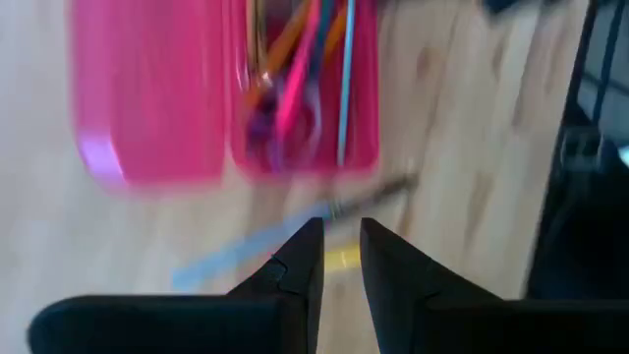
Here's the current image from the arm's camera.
How much should the hand move in the plane normal to the approach direction to point right at the pale blue pencil at pixel (227,260)? Give it in m.
Answer: left: 0.095 and down: 0.118
Question for the scene: gripper goes 0.08 meters ahead in its facing direction — is the pale blue pencil at pixel (227,260) still beyond it? True or false?
Answer: true
